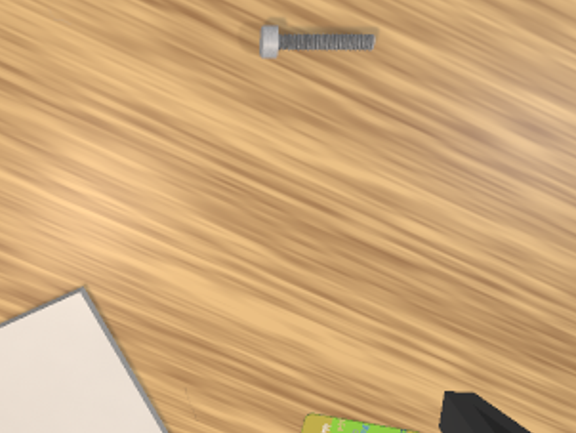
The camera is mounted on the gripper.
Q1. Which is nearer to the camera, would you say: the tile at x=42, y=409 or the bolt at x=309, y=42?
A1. the bolt

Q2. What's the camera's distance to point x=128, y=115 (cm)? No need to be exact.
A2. approximately 21 cm

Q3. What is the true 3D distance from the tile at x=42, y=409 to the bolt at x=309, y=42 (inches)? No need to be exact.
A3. approximately 8 in

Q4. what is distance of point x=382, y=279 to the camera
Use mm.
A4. approximately 245 mm

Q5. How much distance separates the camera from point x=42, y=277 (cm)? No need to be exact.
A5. approximately 22 cm

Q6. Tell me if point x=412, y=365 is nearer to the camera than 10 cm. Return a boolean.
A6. false

